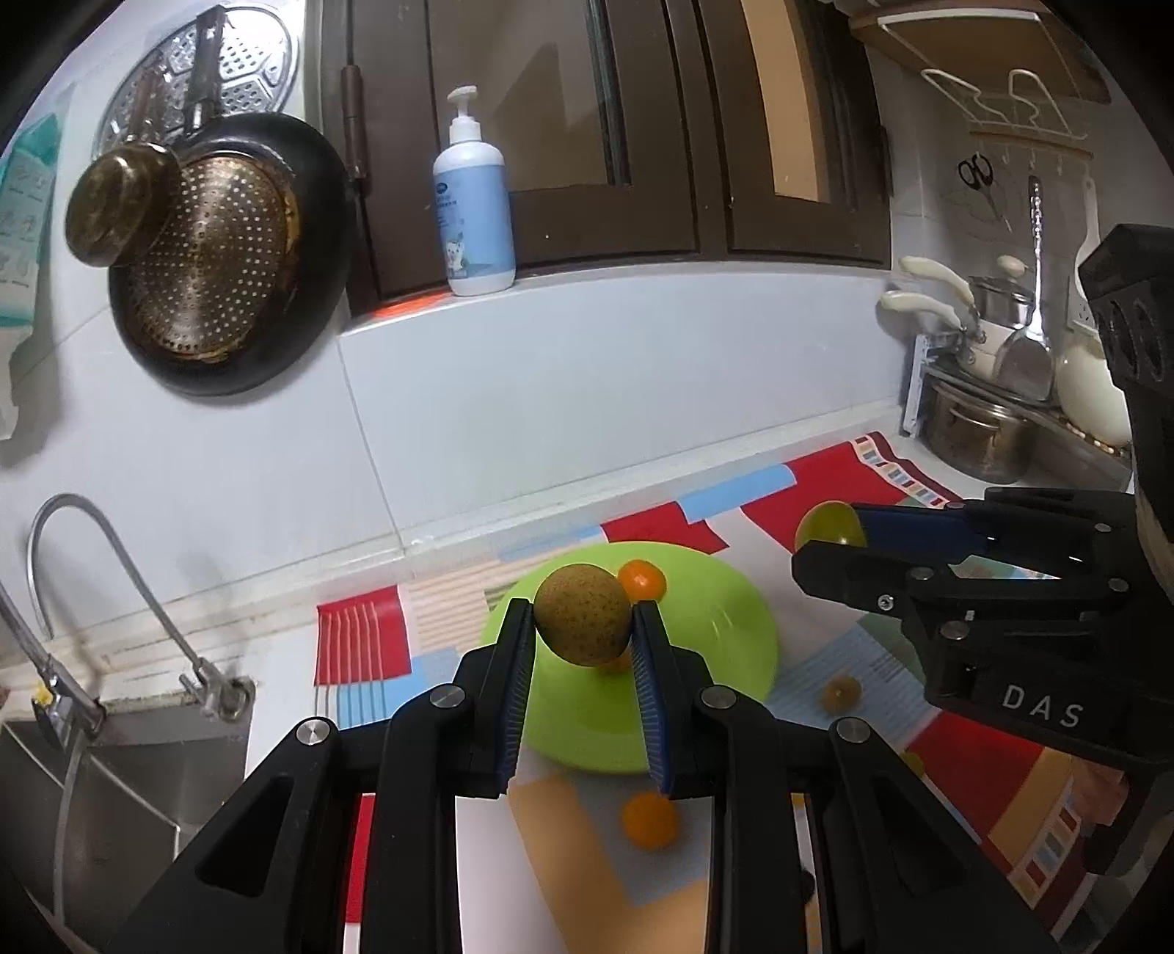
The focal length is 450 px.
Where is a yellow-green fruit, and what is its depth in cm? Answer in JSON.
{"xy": [828, 523], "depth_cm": 13.6}
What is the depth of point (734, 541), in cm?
42.2
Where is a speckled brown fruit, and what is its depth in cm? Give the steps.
Location: (582, 615)
Edge pixels: (582, 563), (582, 666)
Apparent size = 666 - 563 = 103 px
Actual size ≈ 2.7 cm
Distance from the camera = focal length * actual size / apparent size = 450 * 2.7 / 103 = 11.8 cm
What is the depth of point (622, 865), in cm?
18.7
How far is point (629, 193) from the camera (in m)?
0.38
